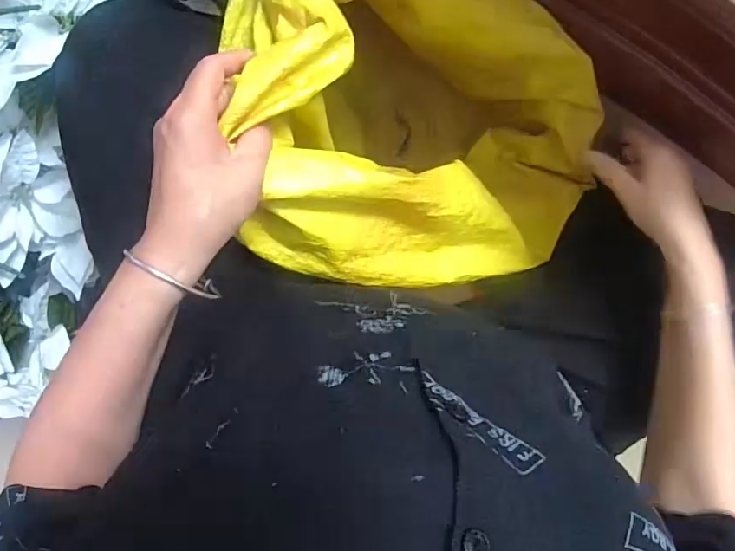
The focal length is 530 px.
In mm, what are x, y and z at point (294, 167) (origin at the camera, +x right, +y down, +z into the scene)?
(-46, -69, 330)

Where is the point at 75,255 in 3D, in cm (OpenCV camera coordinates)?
(-33.4, -3.3, 54.9)

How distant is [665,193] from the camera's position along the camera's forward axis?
1.193ft

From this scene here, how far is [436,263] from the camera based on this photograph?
0.458 meters

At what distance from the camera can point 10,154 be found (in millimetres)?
434

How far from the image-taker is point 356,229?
1.255 feet

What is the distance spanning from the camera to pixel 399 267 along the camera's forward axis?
42.5 cm

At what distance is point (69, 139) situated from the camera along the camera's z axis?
0.355m

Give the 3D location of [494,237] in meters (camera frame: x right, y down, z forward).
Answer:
(0.111, -0.035, 0.458)

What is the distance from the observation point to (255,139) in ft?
1.022

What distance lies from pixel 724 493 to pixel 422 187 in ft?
1.020

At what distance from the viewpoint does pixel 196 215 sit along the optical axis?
0.280 m

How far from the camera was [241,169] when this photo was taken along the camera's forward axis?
293 mm
